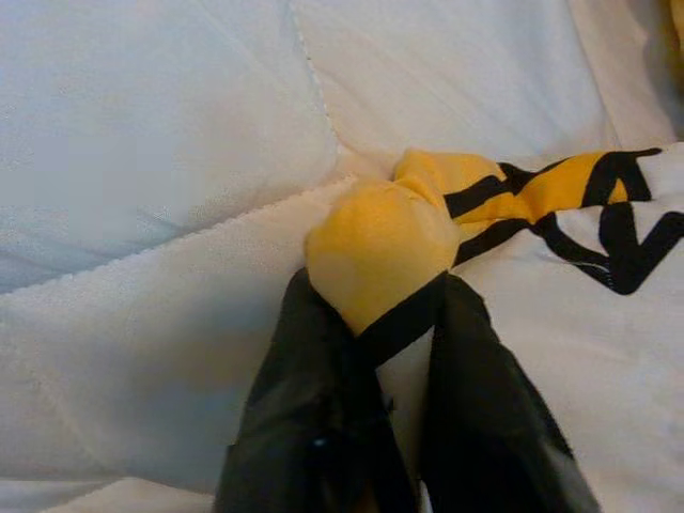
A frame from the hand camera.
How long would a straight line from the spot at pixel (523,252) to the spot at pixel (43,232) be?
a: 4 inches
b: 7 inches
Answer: a: 4 inches
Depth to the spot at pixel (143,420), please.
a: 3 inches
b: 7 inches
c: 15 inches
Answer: a: 3 inches
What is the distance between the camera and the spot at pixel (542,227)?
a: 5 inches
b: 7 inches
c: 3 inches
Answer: a: 5 inches
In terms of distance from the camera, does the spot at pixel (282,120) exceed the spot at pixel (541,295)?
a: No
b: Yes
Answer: a: No
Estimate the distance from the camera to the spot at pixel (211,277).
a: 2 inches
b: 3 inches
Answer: b: 3 inches
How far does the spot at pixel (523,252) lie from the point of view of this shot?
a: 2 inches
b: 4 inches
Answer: b: 4 inches
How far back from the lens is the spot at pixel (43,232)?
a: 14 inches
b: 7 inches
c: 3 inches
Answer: c: 3 inches
